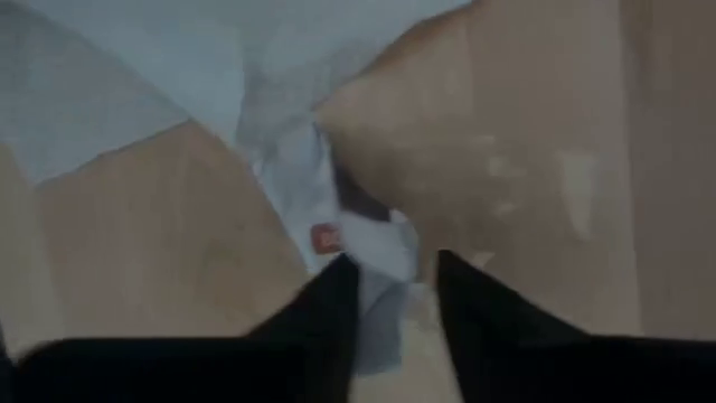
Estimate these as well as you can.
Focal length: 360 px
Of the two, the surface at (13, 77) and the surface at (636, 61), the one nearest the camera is the surface at (636, 61).
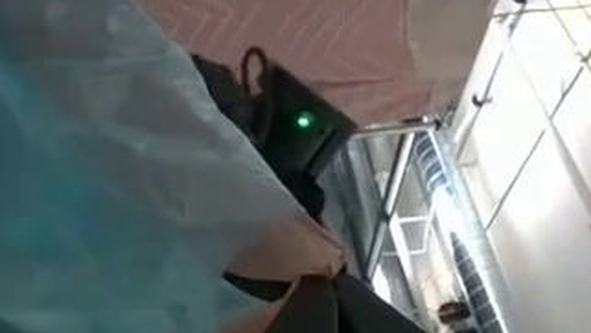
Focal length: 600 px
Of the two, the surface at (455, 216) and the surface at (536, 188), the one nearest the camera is the surface at (536, 188).
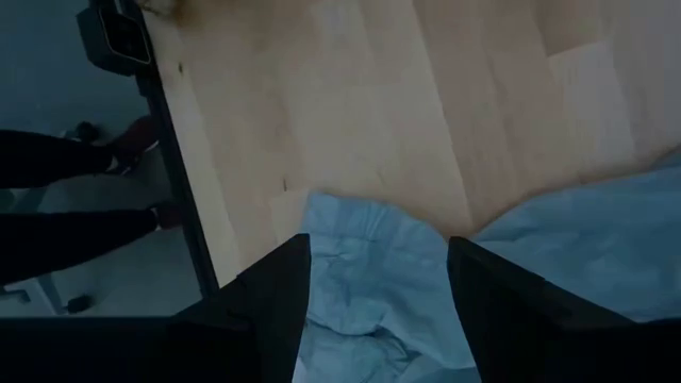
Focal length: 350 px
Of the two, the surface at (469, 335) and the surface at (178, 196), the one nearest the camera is the surface at (469, 335).
